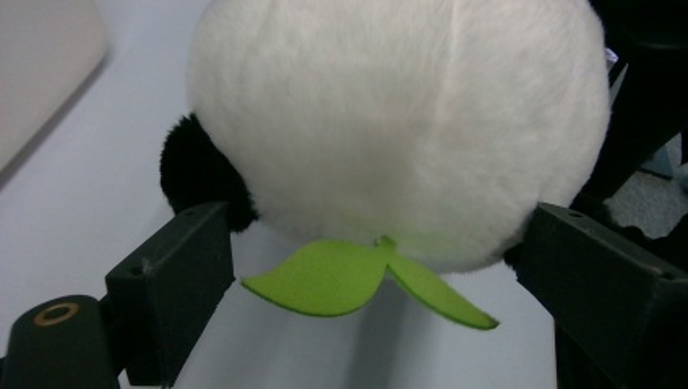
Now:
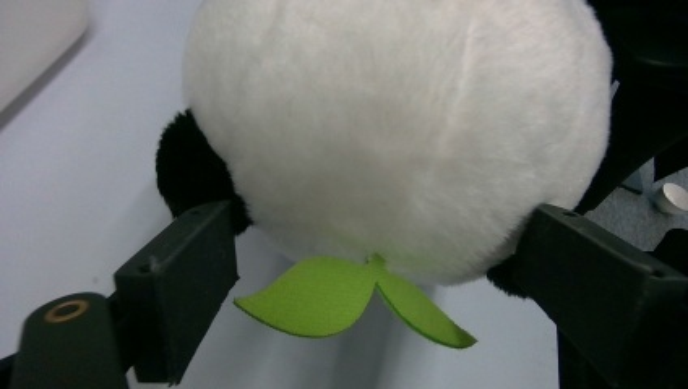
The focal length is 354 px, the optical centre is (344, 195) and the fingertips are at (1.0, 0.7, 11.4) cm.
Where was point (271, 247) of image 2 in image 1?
[279, 242]
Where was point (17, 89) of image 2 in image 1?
[46, 116]
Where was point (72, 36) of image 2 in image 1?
[93, 62]
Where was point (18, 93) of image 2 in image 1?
[48, 119]
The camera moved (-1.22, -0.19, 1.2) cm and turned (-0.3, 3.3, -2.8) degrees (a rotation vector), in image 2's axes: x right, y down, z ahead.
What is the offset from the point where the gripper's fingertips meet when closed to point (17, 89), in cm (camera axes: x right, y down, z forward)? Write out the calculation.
Match in image 1: (46, 116)
Lens distortion: small
Without the rotation = (46, 116) rotated by (0.3, -3.3, 2.8) degrees = (14, 94)
Parallax in y = 94 − 89 = 5 px, too small to triangulate
Depth ≈ 17.7 cm
Right of the camera ≈ -16.5 cm
Down from the camera ≈ -5.3 cm
Offset = (right, down, depth) − fingertips = (-16.5, -5.3, 17.7) − (1.0, 0.7, 11.4) = (-17.5, -6.0, 6.3) cm
Between the fingers? no
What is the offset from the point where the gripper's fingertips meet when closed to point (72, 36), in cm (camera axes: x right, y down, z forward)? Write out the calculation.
Match in image 1: (93, 62)
Lens distortion: small
Without the rotation = (93, 62) rotated by (0.3, -3.3, 2.8) degrees = (68, 41)
Parallax in y = 41 − 36 = 5 px, too small to triangulate
Depth ≈ 20.1 cm
Right of the camera ≈ -15.6 cm
Down from the camera ≈ -9.1 cm
Offset = (right, down, depth) − fingertips = (-15.6, -9.1, 20.1) − (1.0, 0.7, 11.4) = (-16.6, -9.8, 8.7) cm
Between the fingers? no
